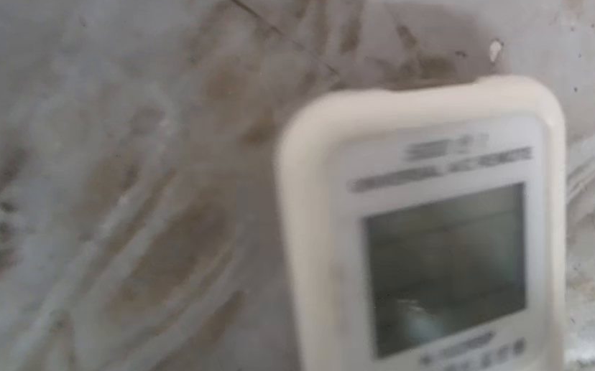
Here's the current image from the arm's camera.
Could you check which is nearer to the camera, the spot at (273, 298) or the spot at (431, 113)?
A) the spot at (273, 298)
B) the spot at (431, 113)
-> B
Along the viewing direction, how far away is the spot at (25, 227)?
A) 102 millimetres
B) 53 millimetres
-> A
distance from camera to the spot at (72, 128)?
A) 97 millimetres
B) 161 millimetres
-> A
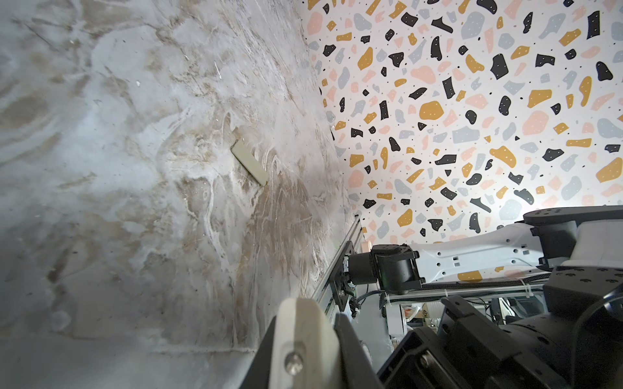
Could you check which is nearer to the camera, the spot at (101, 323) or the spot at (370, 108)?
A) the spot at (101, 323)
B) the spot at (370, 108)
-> A
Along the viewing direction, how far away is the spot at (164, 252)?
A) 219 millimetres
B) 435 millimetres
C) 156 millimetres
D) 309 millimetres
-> C
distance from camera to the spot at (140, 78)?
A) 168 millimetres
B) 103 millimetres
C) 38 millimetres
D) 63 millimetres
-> A
